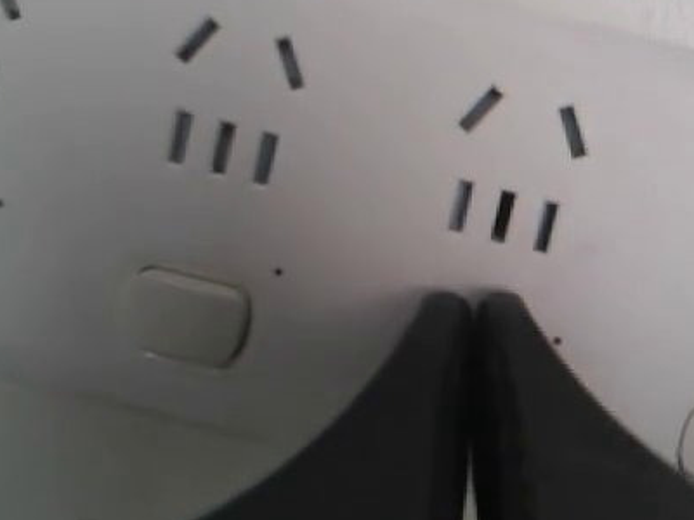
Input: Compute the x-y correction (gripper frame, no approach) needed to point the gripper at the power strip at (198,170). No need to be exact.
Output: left by 4 cm, then up by 3 cm
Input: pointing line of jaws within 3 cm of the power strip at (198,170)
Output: no
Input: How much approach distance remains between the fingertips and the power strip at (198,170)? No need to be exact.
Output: roughly 2 cm
